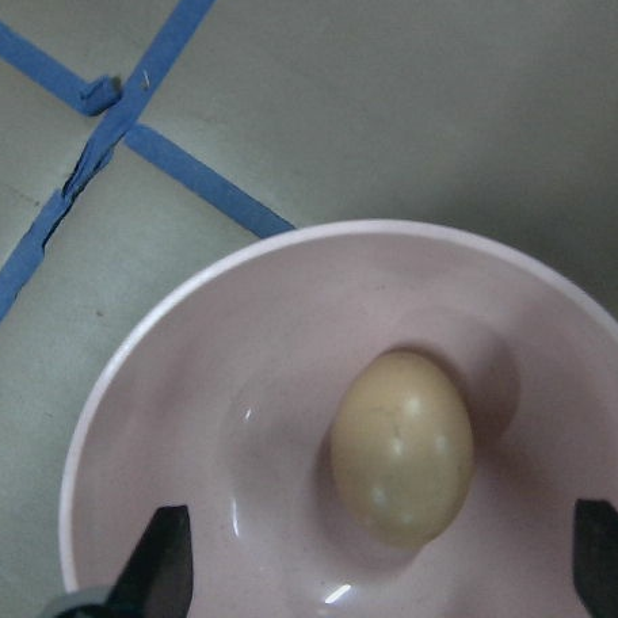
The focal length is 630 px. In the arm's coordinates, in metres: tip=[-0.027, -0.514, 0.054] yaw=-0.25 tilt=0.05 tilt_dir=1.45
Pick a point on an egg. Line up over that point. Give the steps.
Egg: pixel (401, 445)
Spot straight below the gripper: (373, 494)
Error right in the picture: about 0.009 m
Error up in the picture: about 0.014 m
Picture right, in the arm's axes = (cos(yaw), sin(yaw)) = (cos(-0.25), sin(-0.25)) = (0.969, -0.247)
Picture up, in the arm's axes = (-sin(yaw), cos(yaw)) = (0.247, 0.969)
Move = error right * picture right + error up * picture up = 0.009 * (0.969, -0.247) + 0.014 * (0.247, 0.969) = (0.012, 0.011) m
Goal = tip + move = (-0.027, -0.514) + (0.012, 0.011) = (-0.015, -0.503) m
Length of the move = sqrt(0.012^2 + 0.011^2) = 0.016 m
Lined up before the move (within 0.02 m)? 0.016 < 0.02, so yes
